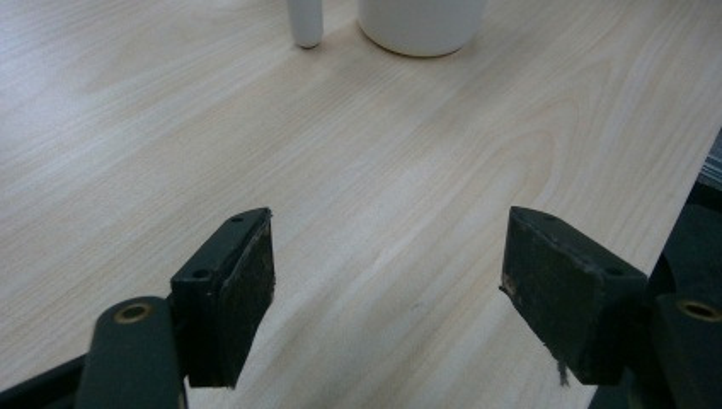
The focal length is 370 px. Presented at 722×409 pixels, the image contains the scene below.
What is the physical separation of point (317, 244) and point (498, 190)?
80mm

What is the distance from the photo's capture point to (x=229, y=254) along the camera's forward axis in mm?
74

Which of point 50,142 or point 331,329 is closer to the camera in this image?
point 331,329

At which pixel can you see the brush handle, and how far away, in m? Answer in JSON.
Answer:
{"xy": [305, 21], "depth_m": 0.190}

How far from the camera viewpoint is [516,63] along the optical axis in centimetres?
20.7

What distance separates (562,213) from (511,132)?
4.7 cm

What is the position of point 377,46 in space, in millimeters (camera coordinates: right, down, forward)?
(9, -90, 210)

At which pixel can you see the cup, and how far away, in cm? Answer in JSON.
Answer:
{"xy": [421, 21], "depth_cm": 18.6}

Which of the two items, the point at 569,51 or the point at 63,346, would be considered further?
the point at 569,51

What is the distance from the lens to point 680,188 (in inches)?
6.45

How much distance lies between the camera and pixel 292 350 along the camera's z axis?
4.71 inches

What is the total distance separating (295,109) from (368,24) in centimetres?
6.9

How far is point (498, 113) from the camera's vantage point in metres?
0.185

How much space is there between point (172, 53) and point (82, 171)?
8.2cm

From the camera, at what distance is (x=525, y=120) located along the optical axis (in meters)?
0.183

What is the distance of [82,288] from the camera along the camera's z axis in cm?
12.7

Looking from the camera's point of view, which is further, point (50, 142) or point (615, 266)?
point (50, 142)

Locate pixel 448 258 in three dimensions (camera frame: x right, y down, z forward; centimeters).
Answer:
(3.3, 2.0, 14.0)

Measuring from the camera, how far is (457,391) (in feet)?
0.378
